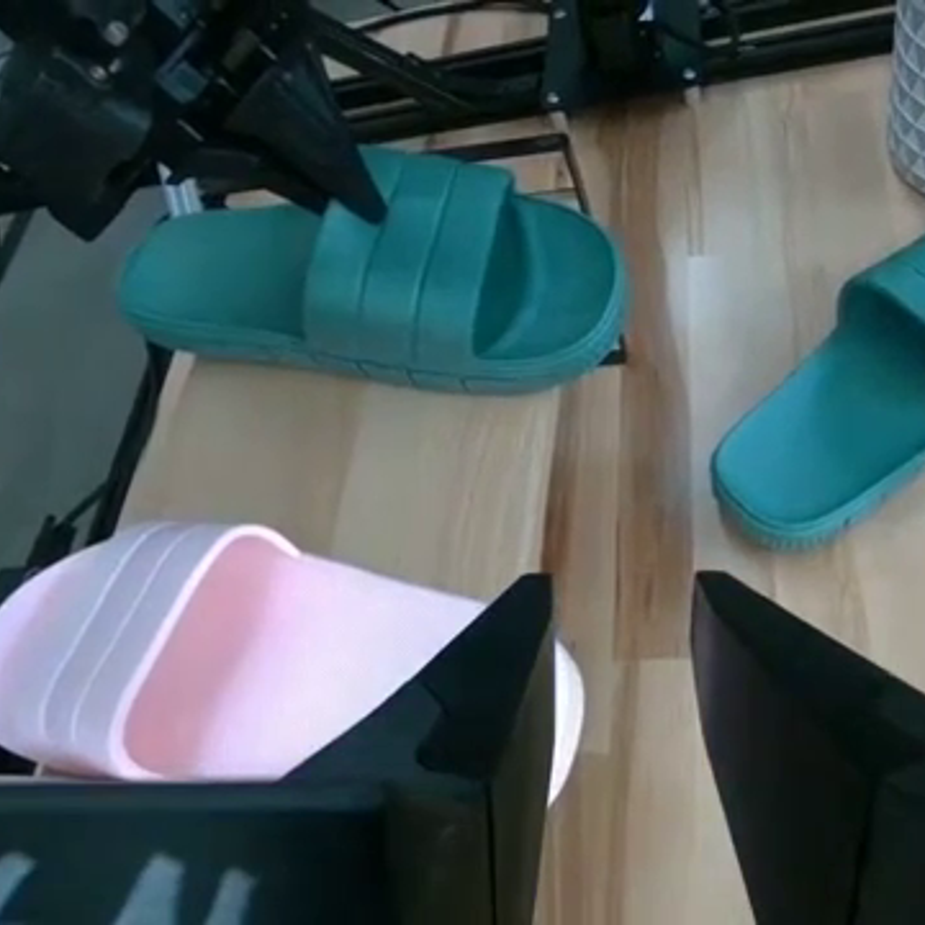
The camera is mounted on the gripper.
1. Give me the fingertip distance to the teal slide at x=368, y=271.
~278 mm
